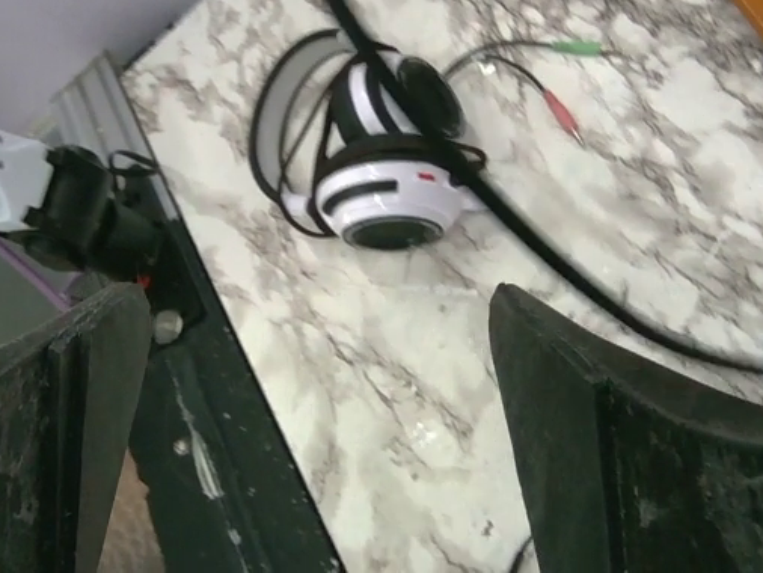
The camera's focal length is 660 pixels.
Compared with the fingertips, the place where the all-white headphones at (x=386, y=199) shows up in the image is higher.
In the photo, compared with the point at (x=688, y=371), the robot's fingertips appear higher.
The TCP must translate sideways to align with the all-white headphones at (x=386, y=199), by 3.4 centimetres right.
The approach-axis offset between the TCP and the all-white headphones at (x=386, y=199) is 18.2 centimetres.
